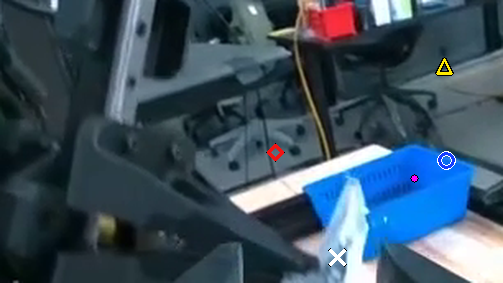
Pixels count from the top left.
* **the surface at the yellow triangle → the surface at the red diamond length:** 168 cm
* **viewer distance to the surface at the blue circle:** 57 cm
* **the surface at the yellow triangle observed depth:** 397 cm
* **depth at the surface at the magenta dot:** 62 cm
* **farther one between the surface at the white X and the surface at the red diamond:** the surface at the red diamond
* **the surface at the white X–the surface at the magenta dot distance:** 51 cm
